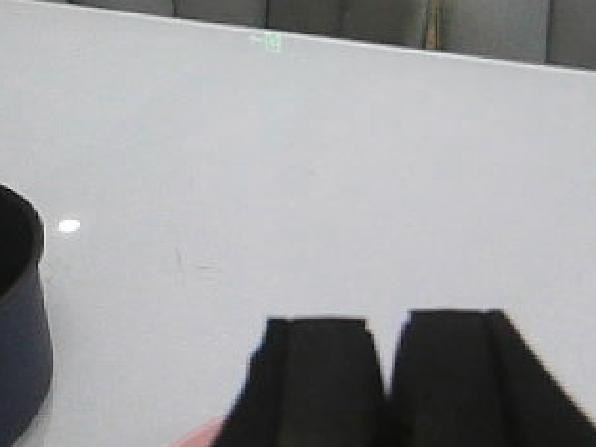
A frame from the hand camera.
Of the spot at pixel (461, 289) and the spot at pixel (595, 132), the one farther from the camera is the spot at pixel (595, 132).
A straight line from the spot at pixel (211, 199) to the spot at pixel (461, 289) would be 19.5 centimetres long.
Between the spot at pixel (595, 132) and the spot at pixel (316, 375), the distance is 66.7 centimetres.
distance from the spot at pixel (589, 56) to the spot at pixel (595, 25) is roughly 3.6 centimetres
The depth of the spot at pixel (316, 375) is 10.1 centimetres.
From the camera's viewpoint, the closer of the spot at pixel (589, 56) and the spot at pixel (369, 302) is the spot at pixel (369, 302).
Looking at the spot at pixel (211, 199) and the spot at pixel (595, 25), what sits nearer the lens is the spot at pixel (211, 199).
